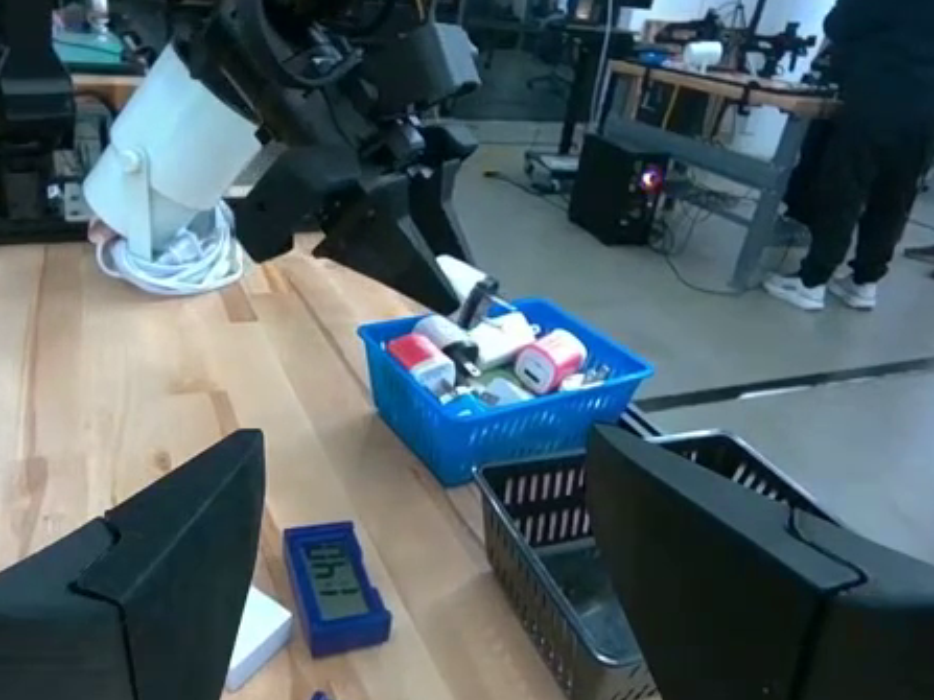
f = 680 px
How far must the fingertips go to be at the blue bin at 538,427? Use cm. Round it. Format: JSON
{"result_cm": 29}
